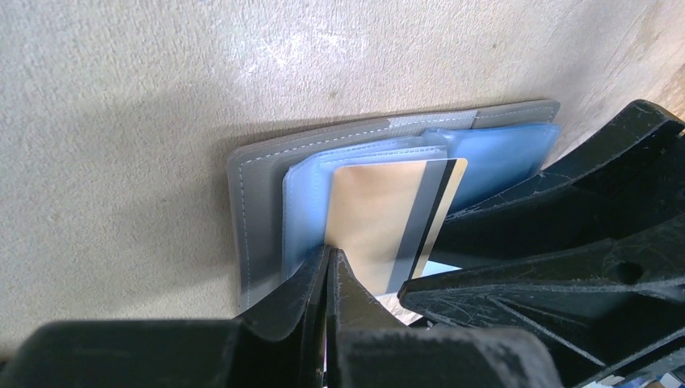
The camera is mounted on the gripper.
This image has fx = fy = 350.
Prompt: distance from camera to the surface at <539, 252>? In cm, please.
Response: 16.6 centimetres

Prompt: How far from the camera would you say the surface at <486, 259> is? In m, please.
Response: 0.171 metres

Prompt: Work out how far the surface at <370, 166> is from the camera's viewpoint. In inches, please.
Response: 4.9 inches

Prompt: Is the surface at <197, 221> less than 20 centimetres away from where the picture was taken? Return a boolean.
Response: True

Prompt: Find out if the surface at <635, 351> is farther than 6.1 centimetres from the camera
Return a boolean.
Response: True

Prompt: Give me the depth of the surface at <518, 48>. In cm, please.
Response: 13.8 centimetres

